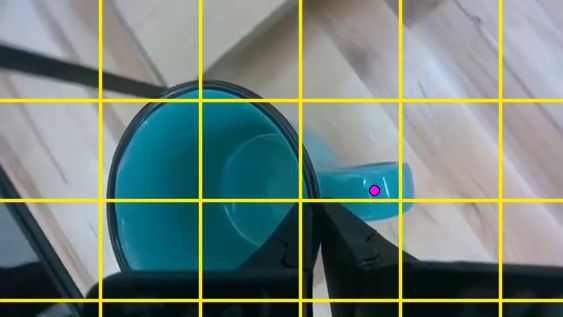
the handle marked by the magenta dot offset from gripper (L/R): Right: 3 cm.
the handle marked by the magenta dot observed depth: 11 cm.
